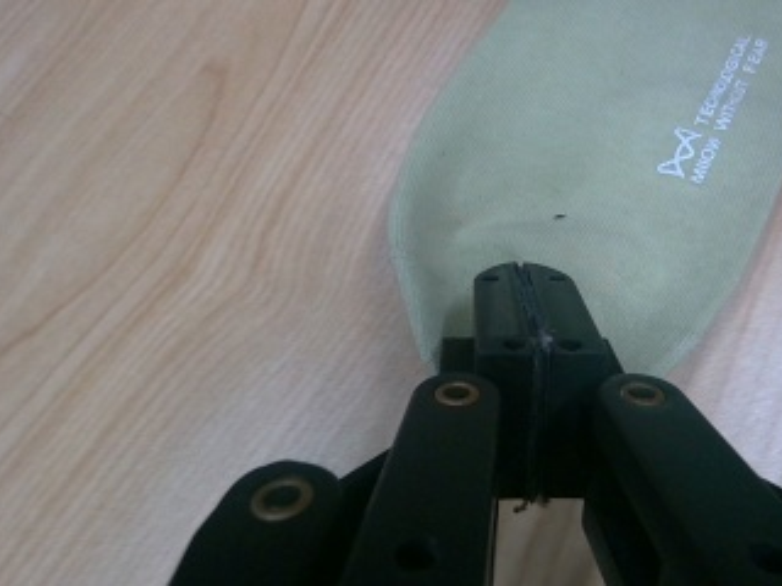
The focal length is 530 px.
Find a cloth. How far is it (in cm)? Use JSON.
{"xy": [599, 155], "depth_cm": 10.4}
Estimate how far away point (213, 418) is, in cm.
11.5
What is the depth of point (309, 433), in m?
0.111
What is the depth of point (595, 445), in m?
0.075
